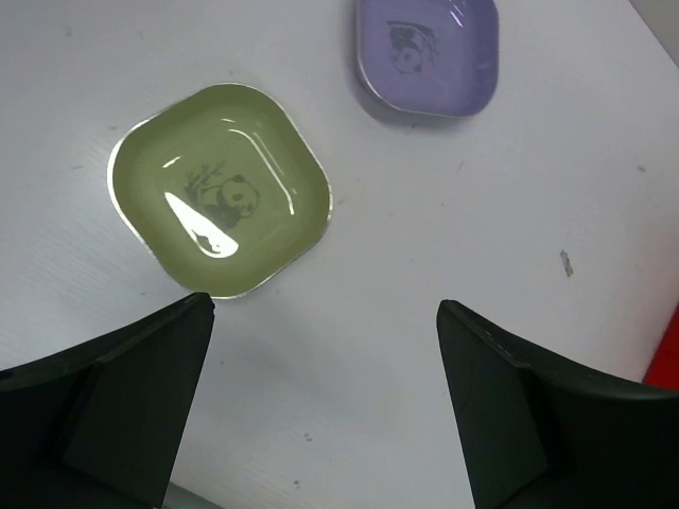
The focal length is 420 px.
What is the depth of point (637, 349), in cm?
50.7
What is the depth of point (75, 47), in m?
0.30
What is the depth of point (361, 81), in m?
0.38
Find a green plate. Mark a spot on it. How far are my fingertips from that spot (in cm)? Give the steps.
Where the fingertips would meet: pixel (322, 305), depth ≈ 14.9 cm
Green plate: pixel (218, 182), depth ≈ 33.5 cm
Ahead = object depth - fingertip depth = 33.5 - 14.9 = 18.6 cm
Right of the fingertips ≈ -9.2 cm
Down from the fingertips ≈ -7.7 cm
Total distance = √(ahead² + right² + down²) = √(18.6² + (-9.2)² + (-7.7)²) = 22.1 cm
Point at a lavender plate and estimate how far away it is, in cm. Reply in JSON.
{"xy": [428, 52], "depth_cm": 39.9}
